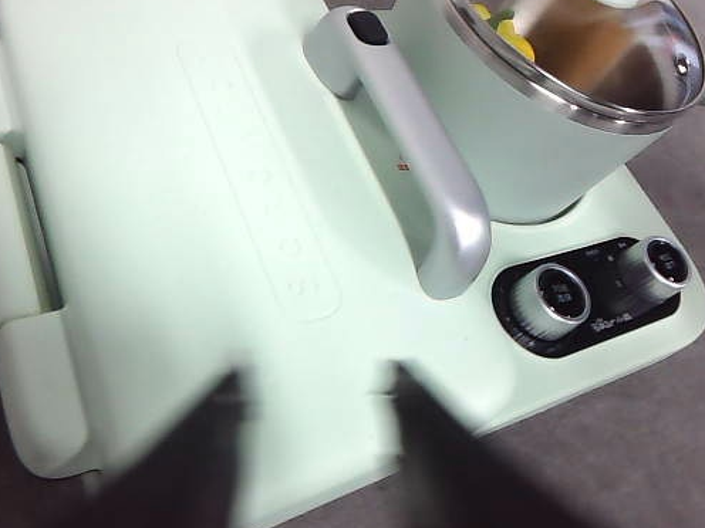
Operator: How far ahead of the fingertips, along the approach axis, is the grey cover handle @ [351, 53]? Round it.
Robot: For the fingertips to be even with the grey cover handle @ [351, 53], the arm must advance 19 cm.
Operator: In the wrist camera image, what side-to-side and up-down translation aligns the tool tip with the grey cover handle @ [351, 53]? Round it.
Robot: To point right at the grey cover handle @ [351, 53], I need to shift 1 cm right and 4 cm up.
